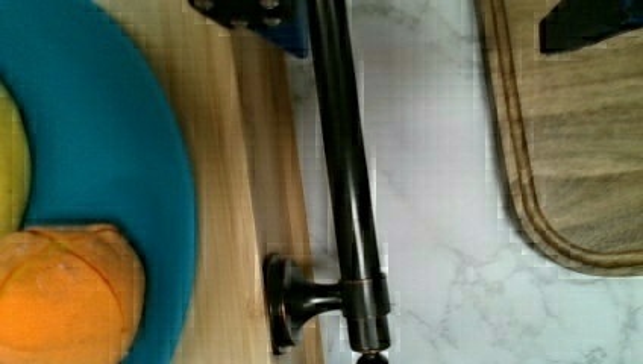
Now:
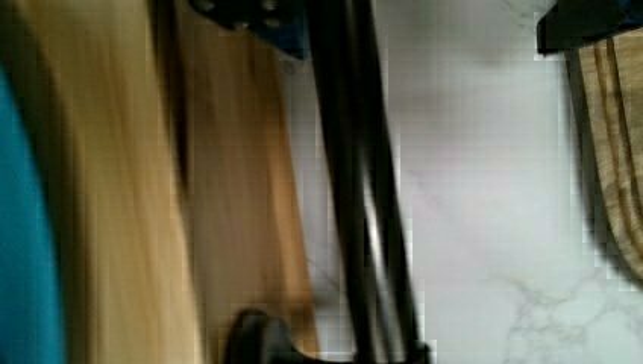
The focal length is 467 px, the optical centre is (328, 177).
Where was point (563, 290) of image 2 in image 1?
[487, 255]
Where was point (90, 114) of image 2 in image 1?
[200, 129]
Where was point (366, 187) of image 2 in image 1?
[349, 176]
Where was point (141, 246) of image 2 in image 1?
[227, 201]
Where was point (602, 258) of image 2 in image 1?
[515, 233]
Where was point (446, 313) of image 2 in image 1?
[407, 272]
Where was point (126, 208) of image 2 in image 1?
[219, 180]
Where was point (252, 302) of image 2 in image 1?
[276, 249]
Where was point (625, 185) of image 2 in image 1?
[525, 182]
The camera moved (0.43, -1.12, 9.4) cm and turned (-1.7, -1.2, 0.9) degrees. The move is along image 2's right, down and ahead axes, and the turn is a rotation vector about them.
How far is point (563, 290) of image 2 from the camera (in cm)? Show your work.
Same point in image 1: (487, 255)
Lens distortion: small
Without the rotation = (487, 255) rotated by (1.7, 1.2, -0.9) degrees = (498, 239)
Disparity in x = 498 - 563 = -65 px
Pixels from centre = 498 - 328 = 170 px
Depth = (focal length * move right - pixels from centre * move ahead) / disparity = (467 * 0.43 - 170 * 9.4) / (-65) = (200.81 - 1598) / (-65) = -1397.19 / (-65) = 21.5 cm
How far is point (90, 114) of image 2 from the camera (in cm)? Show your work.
Same point in image 1: (200, 129)
Lens distortion: small
Without the rotation = (200, 129) rotated by (1.7, 1.2, -0.9) degrees = (209, 117)
Disparity in x = 209 - 90 = 119 px
Pixels from centre = 209 - 328 = -119 px
Depth = (focal length * move right - pixels from centre * move ahead) / disparity = (467 * 0.43 - (-119) * 9.4) / 119 = (200.81 - (-1118.6)) / 119 = 1319.41 / 119 = 11.1 cm
